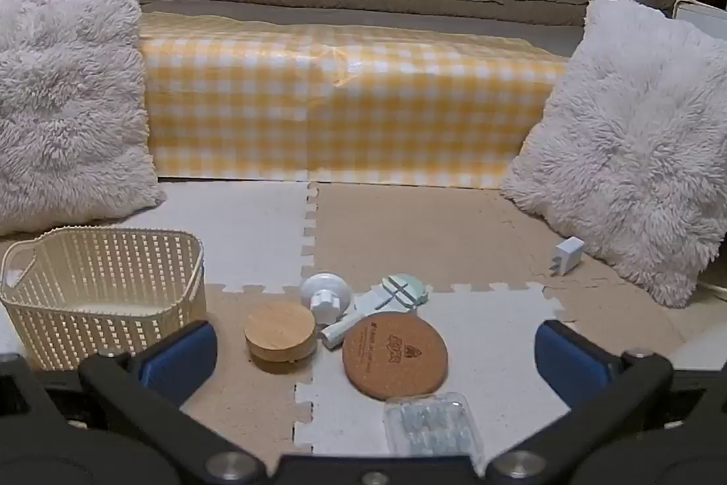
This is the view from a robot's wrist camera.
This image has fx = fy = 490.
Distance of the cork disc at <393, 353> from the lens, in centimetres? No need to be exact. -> 45 cm
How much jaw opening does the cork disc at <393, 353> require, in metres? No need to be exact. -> 0.10 m
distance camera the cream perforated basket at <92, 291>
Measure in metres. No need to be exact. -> 0.48 m
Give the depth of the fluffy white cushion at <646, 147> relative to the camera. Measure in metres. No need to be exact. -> 0.57 m
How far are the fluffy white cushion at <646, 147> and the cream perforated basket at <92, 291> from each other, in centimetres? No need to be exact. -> 70 cm
